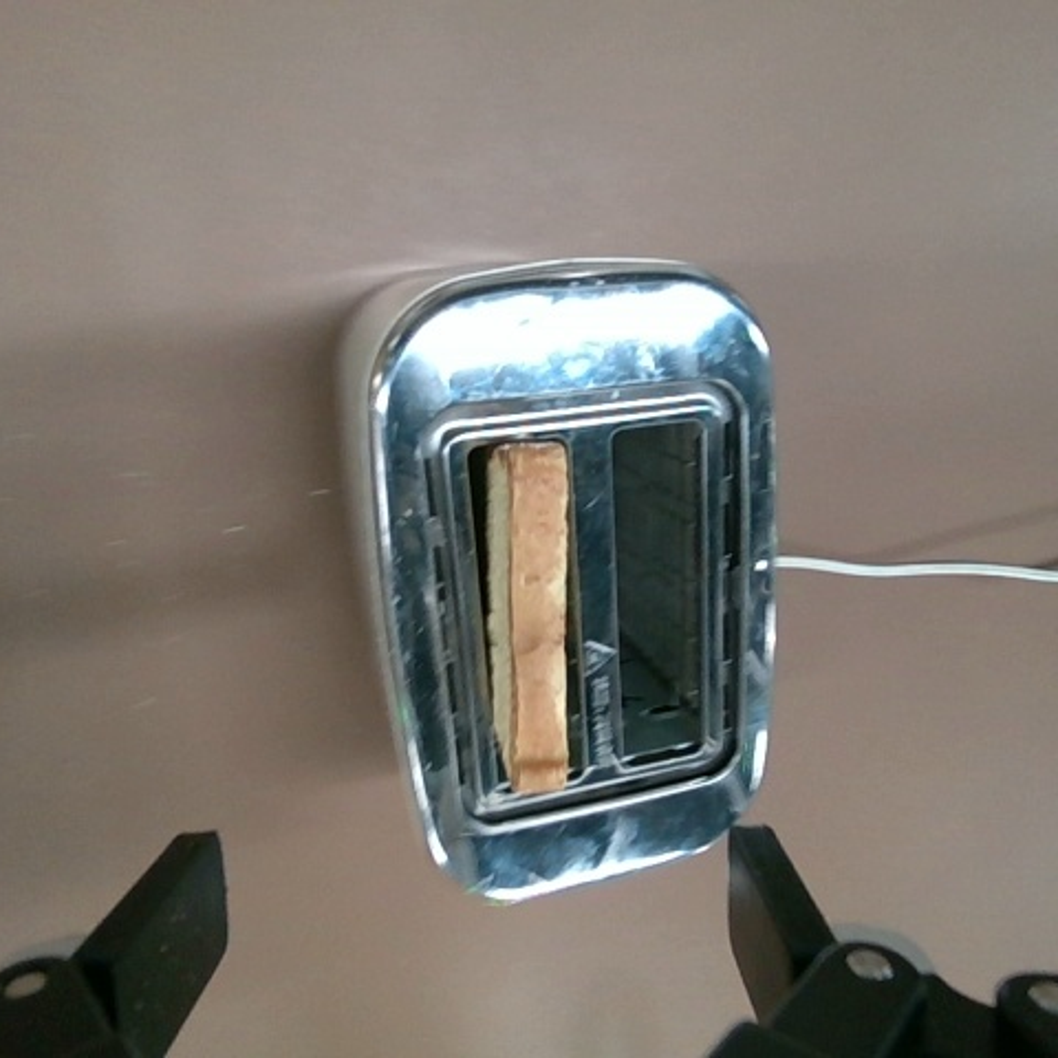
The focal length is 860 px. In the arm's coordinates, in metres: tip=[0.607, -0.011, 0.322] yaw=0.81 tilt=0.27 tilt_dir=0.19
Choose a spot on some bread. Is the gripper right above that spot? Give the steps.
Bread: pixel (534, 618)
Going straight down, the gripper lands at: (409, 596)
Offset right in the picture ≈ 0.039 m
Offset up in the picture ≈ -0.002 m
Picture right, in the arm's axes = (cos(yaw), sin(yaw)) = (cos(0.81), sin(0.81)) = (0.689, 0.724)
Picture up, in the arm's axes = (-sin(yaw), cos(yaw)) = (-0.724, 0.689)
Move = offset right * picture right + offset up * picture up = 0.039 * (0.689, 0.724) + (-0.002) * (-0.724, 0.689) = (0.028, 0.027) m
Target = tip + move = (0.607, -0.011) + (0.028, 0.027) = (0.635, 0.016) m
Distance to move = sqrt(0.028^2 + 0.027^2) = 0.039 m
Lined up (within 0.02 m)? 0.039 >= 0.02, so no
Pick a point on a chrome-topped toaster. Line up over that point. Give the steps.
Chrome-topped toaster: pixel (574, 362)
Going straight down, the gripper lands at: (409, 596)
Offset right in the picture ≈ 0.059 m
Offset up in the picture ≈ 0.080 m
Picture right, in the arm's axes = (cos(yaw), sin(yaw)) = (cos(0.81), sin(0.81)) = (0.689, 0.724)
Picture up, in the arm's axes = (-sin(yaw), cos(yaw)) = (-0.724, 0.689)
Move = offset right * picture right + offset up * picture up = 0.059 * (0.689, 0.724) + 0.080 * (-0.724, 0.689) = (-0.017, 0.098) m
Target = tip + move = (0.607, -0.011) + (-0.017, 0.098) = (0.590, 0.087) m
Distance to move = sqrt((-0.017)^2 + 0.098^2) = 0.099 m
Lined up to begin with (within 0.02 m)? 0.099 >= 0.02, so no
